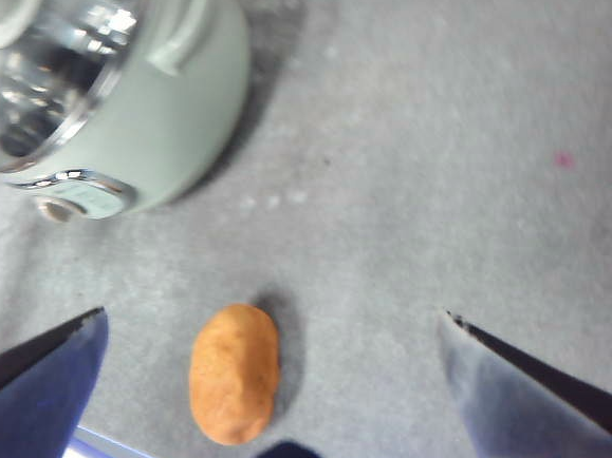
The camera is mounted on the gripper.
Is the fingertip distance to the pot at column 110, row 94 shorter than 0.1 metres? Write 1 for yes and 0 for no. 0
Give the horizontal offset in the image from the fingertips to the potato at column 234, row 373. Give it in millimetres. left by 31 millimetres
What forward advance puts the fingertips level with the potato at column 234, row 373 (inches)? 5.6 inches
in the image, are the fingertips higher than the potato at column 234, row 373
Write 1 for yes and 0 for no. 1
